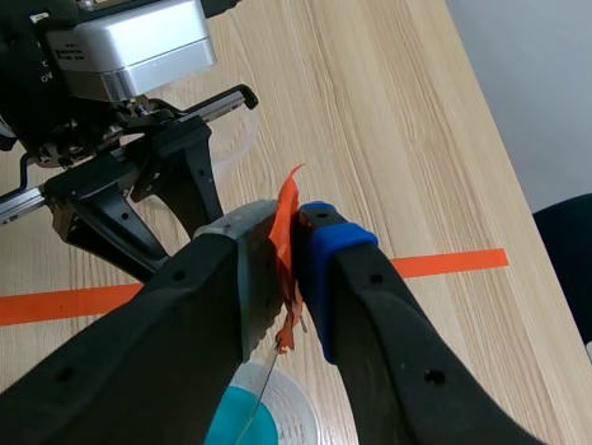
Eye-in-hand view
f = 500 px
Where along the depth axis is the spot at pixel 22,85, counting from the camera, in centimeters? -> 21.6cm
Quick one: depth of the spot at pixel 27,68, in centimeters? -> 21.6cm
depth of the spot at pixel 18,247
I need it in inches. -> 14.8in
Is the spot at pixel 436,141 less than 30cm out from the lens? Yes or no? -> No
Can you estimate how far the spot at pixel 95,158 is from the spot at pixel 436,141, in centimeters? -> 41.8cm
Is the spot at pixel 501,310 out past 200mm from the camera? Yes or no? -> Yes
